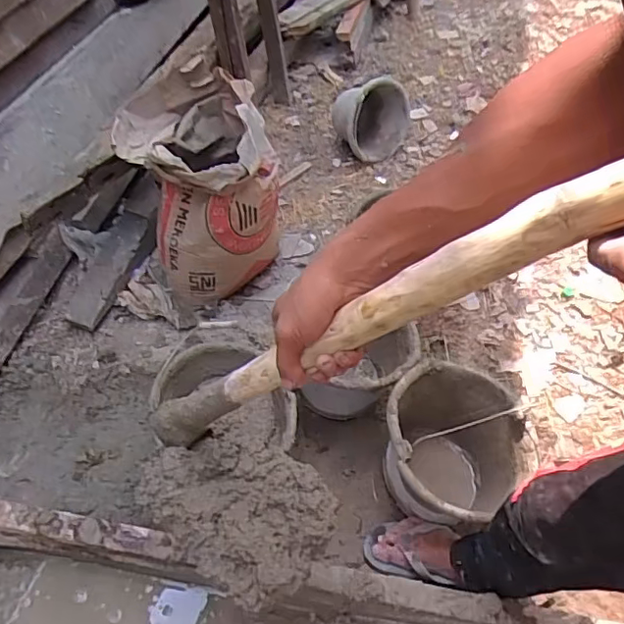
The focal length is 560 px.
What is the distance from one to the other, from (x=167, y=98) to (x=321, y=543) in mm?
1070

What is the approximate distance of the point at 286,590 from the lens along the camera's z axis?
648 millimetres

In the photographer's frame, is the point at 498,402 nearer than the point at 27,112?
Yes

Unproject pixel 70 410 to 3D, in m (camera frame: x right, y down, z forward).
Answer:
(-0.530, 0.216, 1.221)

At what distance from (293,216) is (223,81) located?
478 mm

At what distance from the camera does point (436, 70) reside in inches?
89.89

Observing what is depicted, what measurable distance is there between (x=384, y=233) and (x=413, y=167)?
151.6 cm

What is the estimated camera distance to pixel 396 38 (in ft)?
8.59

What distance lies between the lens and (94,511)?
1.07 meters

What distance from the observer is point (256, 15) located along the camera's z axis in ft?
6.84

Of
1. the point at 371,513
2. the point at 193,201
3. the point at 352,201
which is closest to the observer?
the point at 371,513

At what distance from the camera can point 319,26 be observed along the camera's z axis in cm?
247.0

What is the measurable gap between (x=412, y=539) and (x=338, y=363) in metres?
0.70

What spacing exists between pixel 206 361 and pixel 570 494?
2.336ft

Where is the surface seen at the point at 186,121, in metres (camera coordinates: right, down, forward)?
(-0.294, -0.448, 1.308)

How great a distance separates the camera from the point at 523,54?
239.1cm

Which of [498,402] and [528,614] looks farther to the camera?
[498,402]

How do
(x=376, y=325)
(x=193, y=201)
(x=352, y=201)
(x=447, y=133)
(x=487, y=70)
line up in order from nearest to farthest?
(x=376, y=325) < (x=193, y=201) < (x=352, y=201) < (x=447, y=133) < (x=487, y=70)

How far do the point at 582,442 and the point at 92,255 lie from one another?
1.30 meters

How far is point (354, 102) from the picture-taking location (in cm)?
175.2

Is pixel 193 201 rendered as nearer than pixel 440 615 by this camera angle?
No

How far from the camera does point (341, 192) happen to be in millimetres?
1760

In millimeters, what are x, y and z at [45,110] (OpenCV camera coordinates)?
(-652, -493, 1363)
